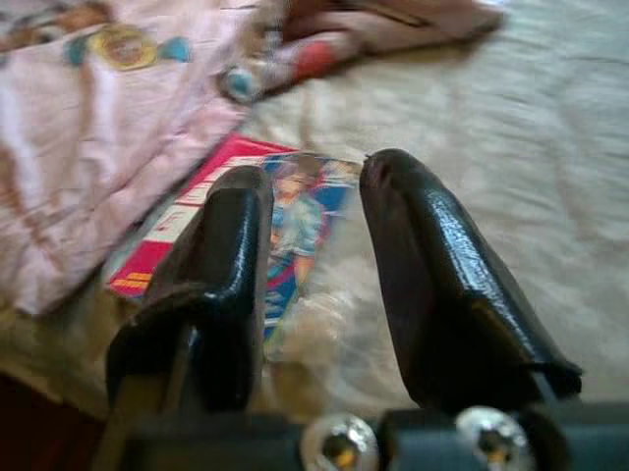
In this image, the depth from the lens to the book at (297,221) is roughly 13.8 in.
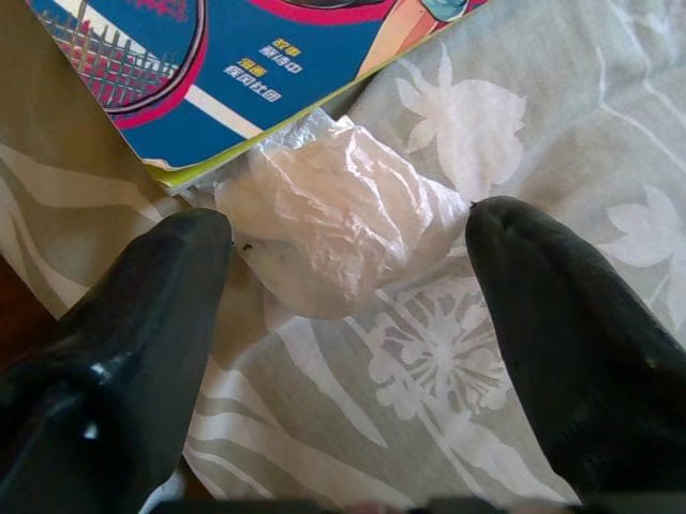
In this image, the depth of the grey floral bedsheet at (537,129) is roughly 5.8 in.
